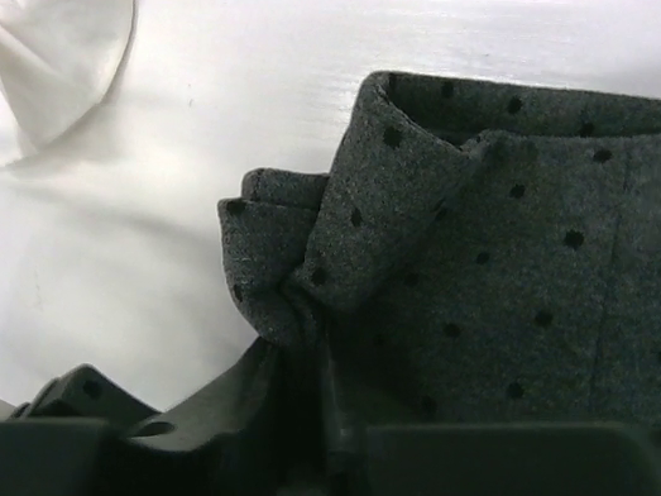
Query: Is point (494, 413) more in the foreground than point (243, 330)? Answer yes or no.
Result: yes
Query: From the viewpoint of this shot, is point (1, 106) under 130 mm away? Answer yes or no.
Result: no
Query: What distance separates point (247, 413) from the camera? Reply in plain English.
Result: Point (247, 413) appears at a camera distance of 82 mm.
